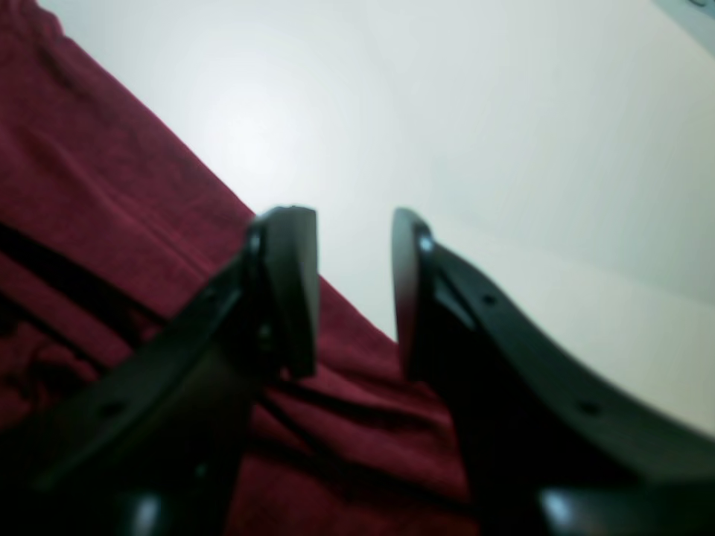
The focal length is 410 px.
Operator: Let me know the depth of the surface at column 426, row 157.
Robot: The depth is 9.8 in.
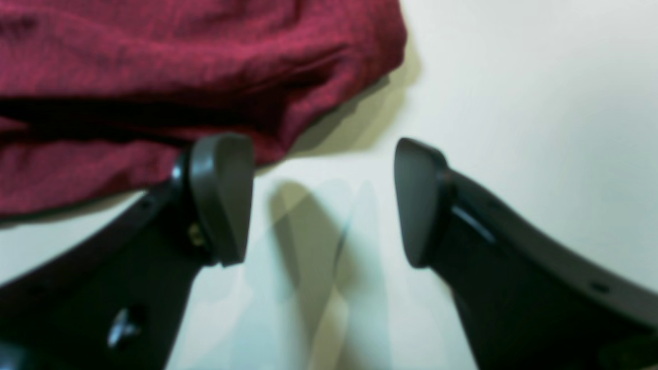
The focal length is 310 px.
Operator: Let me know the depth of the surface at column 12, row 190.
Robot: The depth is 5.1 in.
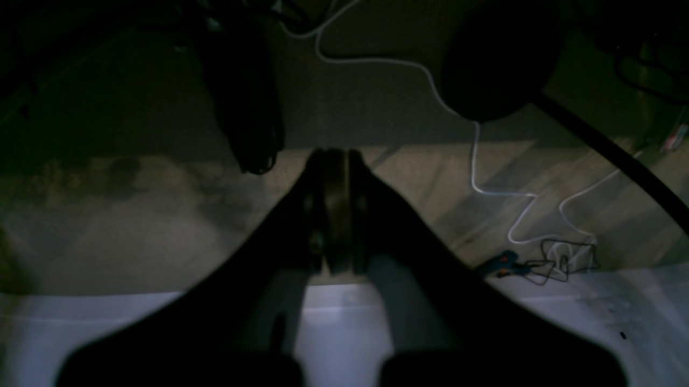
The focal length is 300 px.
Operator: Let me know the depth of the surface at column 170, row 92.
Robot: The depth is 8.4 in.
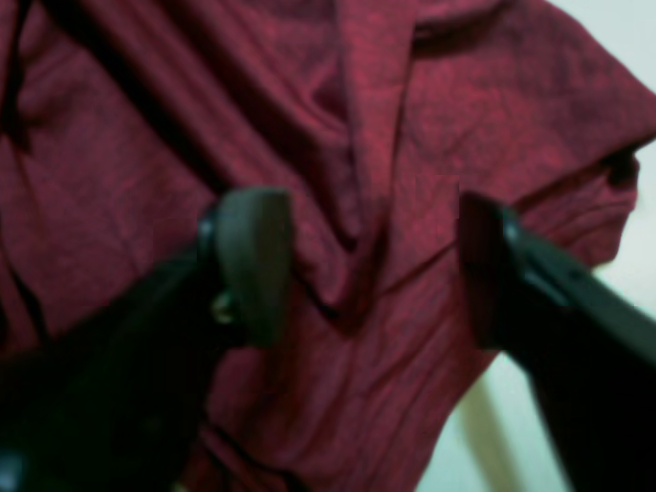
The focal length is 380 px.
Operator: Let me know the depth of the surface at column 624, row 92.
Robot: The depth is 5.3 in.
